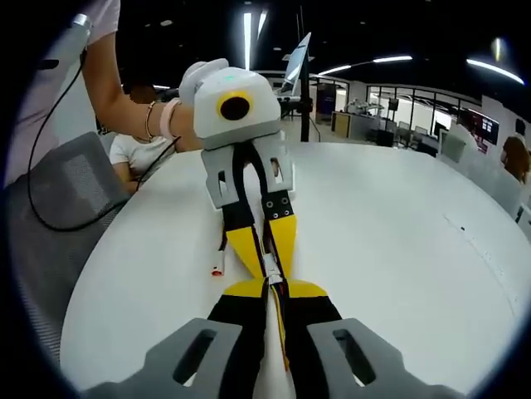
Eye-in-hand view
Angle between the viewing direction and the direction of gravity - 59 deg
